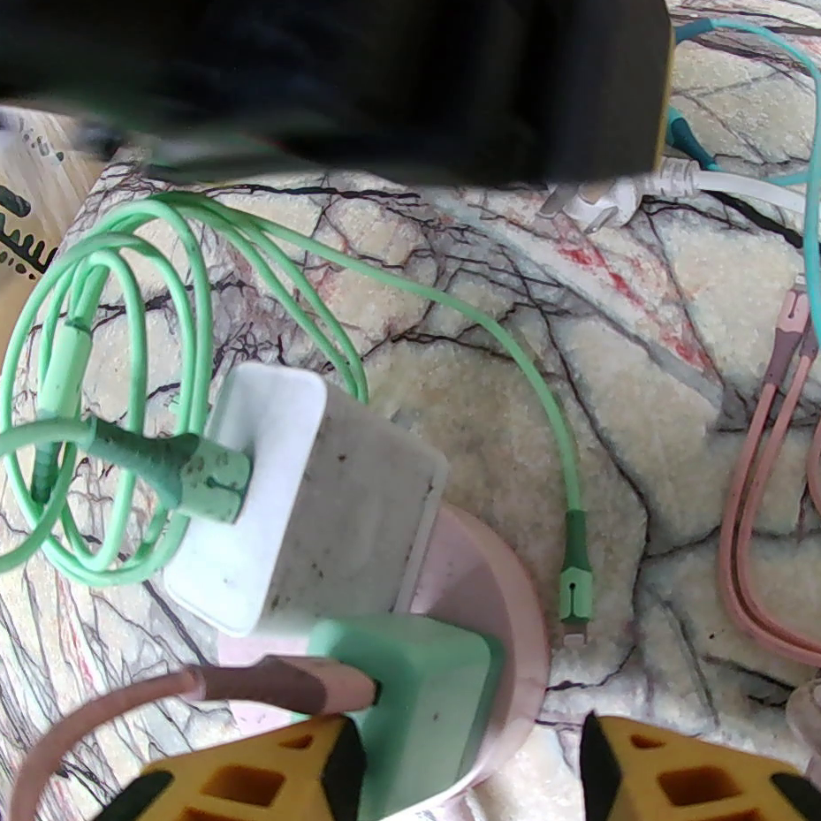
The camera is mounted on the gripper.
The remaining forward travel before the fingers are even with the light-green coil at column 116, row 389 is 19.3 centimeters.
Compared with the jaws, the light-green coil at column 116, row 389 is off to the left.
The in-plane displacement between the gripper axis and the mint-green charger at column 426, row 699 amounts to 1.1 centimeters left and 0.7 centimeters down.
The straight-line distance between the gripper tips and the white charger at column 293, row 494 is 5.0 centimeters.
Measured along the approach axis, the fingertips are short of the round pink socket at column 513, row 599 by 4.5 centimeters.
The sideways correction needed to align the end effector with the round pink socket at column 513, row 599 is 0.7 centimeters right.
